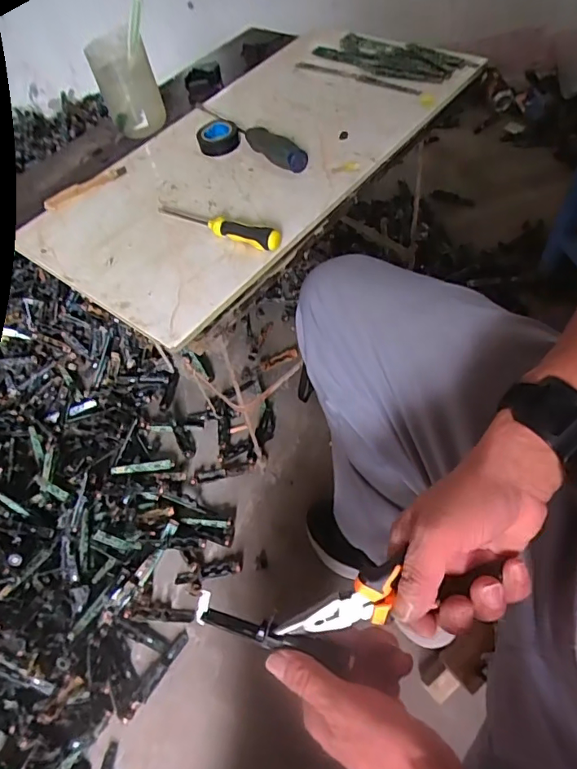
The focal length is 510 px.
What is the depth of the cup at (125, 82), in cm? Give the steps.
Opposite edges: (107, 33), (150, 136)
Actual span ≈ 15.0 cm
Span in the image = sqrt((150 - 107)^2 + (136 - 33)^2) = 112 px
Depth = focal length * actual span / span in the image = 510 * 15.0 / 112 = 68.3 cm
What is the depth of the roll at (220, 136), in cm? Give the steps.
Opposite edges: (196, 137), (240, 137)
Actual span ≈ 5.5 cm
Span in the image = 240 - 196 = 44 px
Depth = focal length * actual span / span in the image = 510 * 5.5 / 44 = 63.8 cm
